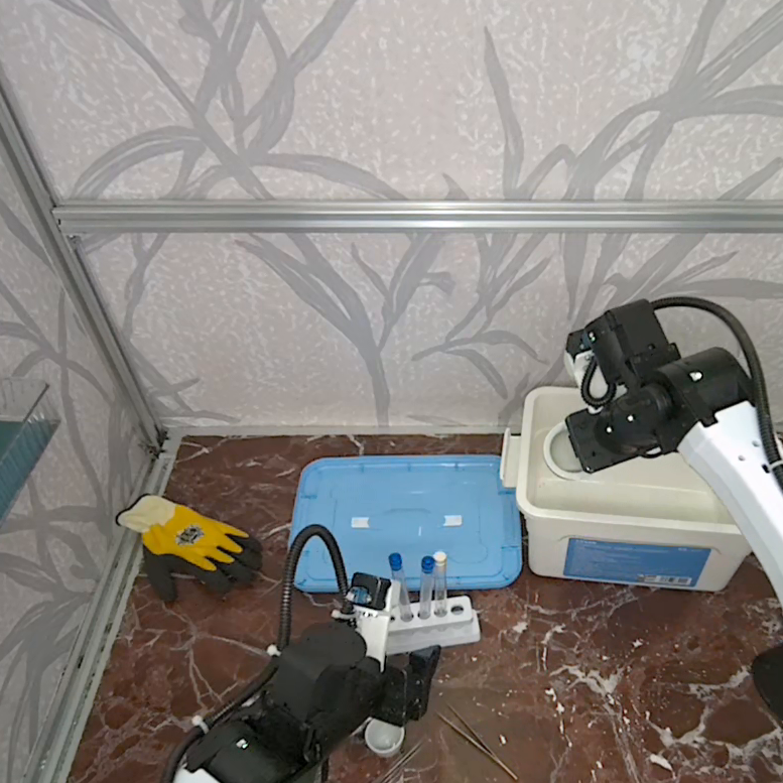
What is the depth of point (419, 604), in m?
0.95
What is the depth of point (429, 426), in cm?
129.1
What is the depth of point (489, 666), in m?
0.97
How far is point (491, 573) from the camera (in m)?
1.07
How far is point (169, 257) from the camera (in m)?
1.04
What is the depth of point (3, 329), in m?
0.91
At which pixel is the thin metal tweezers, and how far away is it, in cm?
(471, 735), 90.3 cm
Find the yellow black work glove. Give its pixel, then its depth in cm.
(180, 546), 106.7 cm
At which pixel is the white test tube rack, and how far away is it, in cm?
(435, 622), 97.2 cm
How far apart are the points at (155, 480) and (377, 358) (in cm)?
41.8
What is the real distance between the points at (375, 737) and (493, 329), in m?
0.62
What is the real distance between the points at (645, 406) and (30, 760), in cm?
88.3
